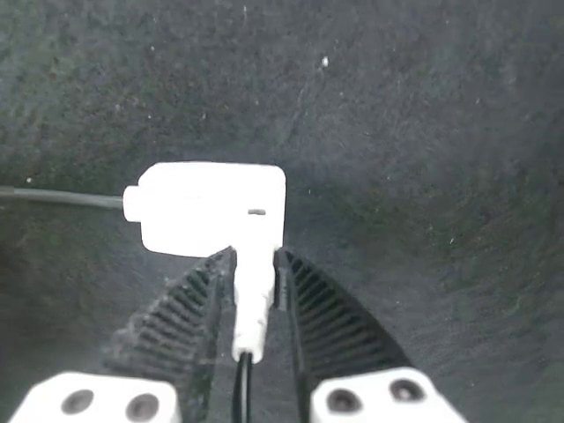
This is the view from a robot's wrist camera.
From this vantage point, how far off is the spot at (18, 78)? In cm, please.
=> 12.9 cm
Which lies at the greater depth: the spot at (92, 385) or the spot at (514, 102)?
=> the spot at (514, 102)
Find the distance between the spot at (412, 211) and the camera. In cm, please.
=> 14.6 cm
What's the distance from my viewpoint to the spot at (301, 96)? In cm, please.
=> 12.7 cm
Checking: how far is the spot at (365, 134) from my camera right now? In cm, please.
=> 13.3 cm
Please tell me the depth of the spot at (121, 162) as seen from the camera. In cm, please.
=> 14.2 cm
